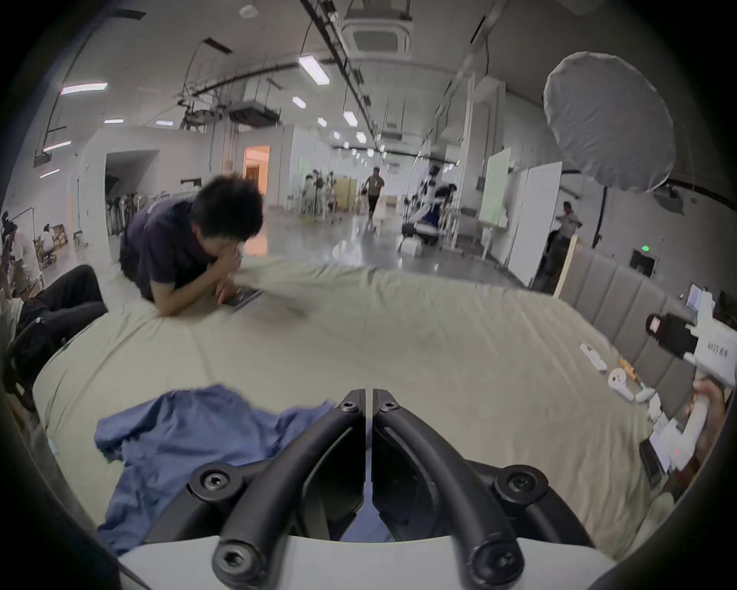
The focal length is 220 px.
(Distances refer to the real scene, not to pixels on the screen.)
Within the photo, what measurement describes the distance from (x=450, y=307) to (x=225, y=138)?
26.527 feet

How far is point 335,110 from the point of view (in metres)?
5.301

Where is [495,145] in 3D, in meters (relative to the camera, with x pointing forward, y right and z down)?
(4.268, 3.366, -4.027)

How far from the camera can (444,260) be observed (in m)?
3.173

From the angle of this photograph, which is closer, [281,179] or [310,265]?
[310,265]

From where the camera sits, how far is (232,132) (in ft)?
15.993

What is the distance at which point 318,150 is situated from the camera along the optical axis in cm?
616.8

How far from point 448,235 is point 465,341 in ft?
14.923

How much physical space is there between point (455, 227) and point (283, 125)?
5998 millimetres

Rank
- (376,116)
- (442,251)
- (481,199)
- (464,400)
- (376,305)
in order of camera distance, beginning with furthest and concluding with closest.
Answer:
(376,116) > (481,199) > (442,251) > (376,305) > (464,400)

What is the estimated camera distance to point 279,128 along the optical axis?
16.922 feet

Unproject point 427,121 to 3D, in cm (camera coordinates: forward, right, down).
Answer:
(547.9, 190.7, -569.0)

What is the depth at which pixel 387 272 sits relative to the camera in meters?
0.944

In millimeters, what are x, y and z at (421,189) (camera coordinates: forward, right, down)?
(3698, 976, -1980)

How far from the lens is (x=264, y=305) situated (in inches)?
22.99

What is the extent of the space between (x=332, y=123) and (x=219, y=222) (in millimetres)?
7798

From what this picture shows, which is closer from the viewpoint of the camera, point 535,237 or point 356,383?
point 356,383

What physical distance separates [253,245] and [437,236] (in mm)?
3142

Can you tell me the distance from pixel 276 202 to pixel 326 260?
4936 millimetres

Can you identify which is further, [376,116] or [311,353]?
[376,116]

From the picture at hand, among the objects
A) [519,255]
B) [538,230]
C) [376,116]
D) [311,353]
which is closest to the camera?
[311,353]

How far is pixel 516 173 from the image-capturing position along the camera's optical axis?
280.7 centimetres

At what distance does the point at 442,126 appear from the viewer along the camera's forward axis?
5309mm
